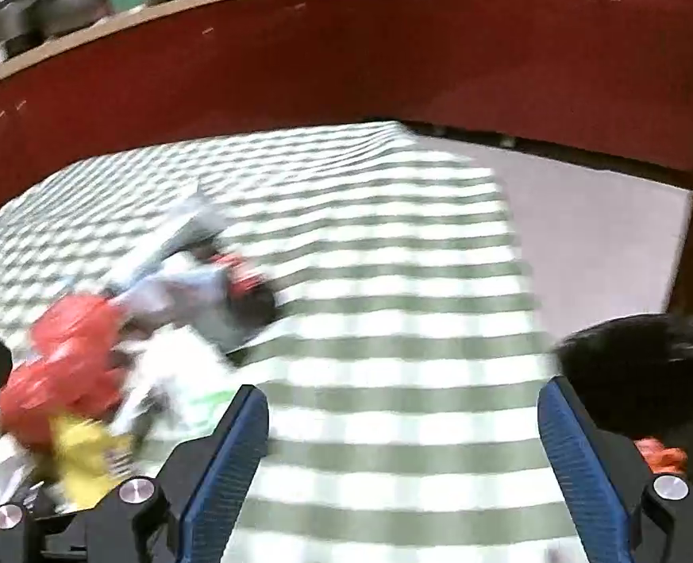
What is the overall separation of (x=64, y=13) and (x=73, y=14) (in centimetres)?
2.9

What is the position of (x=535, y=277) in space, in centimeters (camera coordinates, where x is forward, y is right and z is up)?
(118.1, 48.1, 0.9)

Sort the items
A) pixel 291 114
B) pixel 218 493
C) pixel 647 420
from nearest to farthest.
pixel 218 493 < pixel 647 420 < pixel 291 114

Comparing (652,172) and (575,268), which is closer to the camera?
(575,268)

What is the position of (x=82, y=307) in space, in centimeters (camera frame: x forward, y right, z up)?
(21.8, -13.2, -1.4)

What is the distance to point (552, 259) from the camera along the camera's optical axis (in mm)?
1225

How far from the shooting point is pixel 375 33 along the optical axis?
186.5 centimetres

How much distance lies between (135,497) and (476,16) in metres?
1.84

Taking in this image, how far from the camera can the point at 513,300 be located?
0.746 ft

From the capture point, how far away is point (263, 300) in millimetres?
241

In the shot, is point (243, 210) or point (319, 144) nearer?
point (243, 210)

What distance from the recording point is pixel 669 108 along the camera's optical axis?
4.154 ft

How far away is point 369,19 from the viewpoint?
1.84 meters

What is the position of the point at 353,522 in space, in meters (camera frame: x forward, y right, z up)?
(0.153, 0.001, -0.082)

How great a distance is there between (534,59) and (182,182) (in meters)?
1.47

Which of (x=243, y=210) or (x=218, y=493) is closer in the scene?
(x=218, y=493)

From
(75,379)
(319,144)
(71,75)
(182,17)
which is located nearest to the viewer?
(75,379)

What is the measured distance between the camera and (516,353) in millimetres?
200

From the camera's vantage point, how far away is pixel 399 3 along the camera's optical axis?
1711 millimetres

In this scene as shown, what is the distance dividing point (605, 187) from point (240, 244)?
1531 mm

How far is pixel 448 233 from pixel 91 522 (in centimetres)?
25.2

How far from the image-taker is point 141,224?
15.14 inches

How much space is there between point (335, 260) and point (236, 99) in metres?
1.49
